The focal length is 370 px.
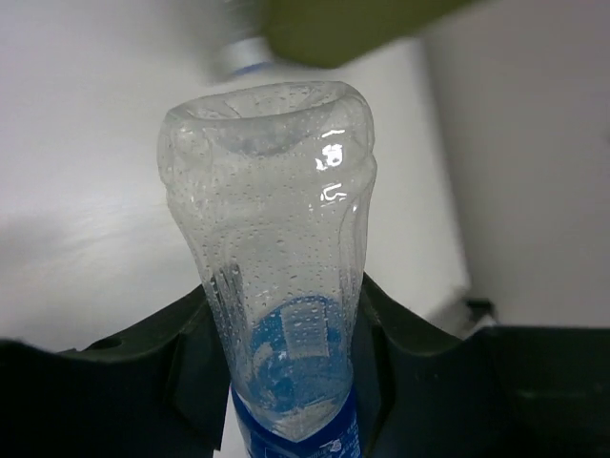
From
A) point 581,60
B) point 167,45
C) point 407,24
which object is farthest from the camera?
point 581,60

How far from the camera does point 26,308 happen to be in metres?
0.220

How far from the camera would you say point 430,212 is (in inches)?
25.41

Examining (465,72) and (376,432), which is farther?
(465,72)

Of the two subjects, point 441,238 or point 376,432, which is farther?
point 441,238

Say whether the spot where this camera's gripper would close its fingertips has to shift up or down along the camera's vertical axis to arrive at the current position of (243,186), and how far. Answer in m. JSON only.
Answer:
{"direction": "up", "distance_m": 0.033}

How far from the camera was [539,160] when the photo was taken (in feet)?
1.914

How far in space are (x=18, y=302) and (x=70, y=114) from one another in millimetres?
130

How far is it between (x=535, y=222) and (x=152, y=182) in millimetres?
592

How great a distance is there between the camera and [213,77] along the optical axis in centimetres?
35.3

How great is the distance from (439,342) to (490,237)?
656 millimetres

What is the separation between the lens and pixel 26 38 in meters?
0.248

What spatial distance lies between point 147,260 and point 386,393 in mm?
244

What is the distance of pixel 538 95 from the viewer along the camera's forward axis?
0.556 m

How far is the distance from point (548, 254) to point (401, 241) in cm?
26.3

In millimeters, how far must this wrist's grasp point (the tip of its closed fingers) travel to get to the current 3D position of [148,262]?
171

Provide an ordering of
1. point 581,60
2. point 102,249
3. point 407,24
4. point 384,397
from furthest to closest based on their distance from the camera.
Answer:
point 581,60 > point 407,24 > point 102,249 > point 384,397

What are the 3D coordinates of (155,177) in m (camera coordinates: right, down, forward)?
(-0.120, -0.045, 0.294)

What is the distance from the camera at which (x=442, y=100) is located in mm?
648

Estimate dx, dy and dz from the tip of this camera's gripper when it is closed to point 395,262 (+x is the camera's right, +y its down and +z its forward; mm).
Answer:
(131, 24, 382)

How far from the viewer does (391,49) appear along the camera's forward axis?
2.086 ft

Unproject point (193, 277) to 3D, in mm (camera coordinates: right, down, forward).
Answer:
(-93, 35, 302)

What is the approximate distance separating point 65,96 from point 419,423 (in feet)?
0.987

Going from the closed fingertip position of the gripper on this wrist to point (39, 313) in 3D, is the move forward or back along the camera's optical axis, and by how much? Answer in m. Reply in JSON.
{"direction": "forward", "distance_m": 0.074}

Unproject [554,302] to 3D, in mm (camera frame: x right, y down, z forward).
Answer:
(416, 116, 622)

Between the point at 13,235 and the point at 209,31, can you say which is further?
the point at 209,31

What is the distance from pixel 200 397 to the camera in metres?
0.094
